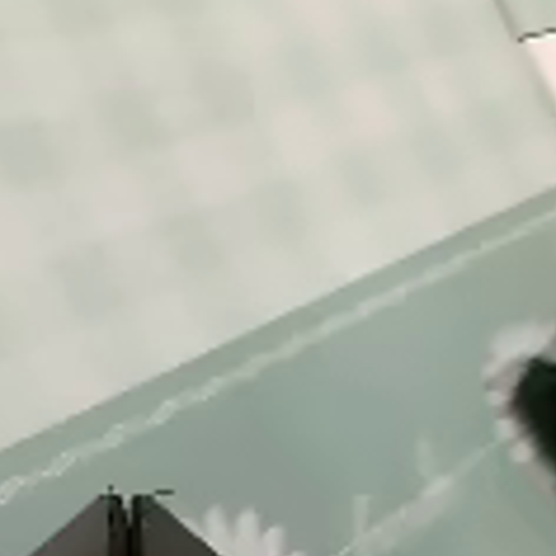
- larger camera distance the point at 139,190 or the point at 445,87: point at 445,87
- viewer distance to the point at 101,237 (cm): 59
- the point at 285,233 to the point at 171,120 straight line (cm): 9
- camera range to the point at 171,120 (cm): 65
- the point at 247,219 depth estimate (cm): 66
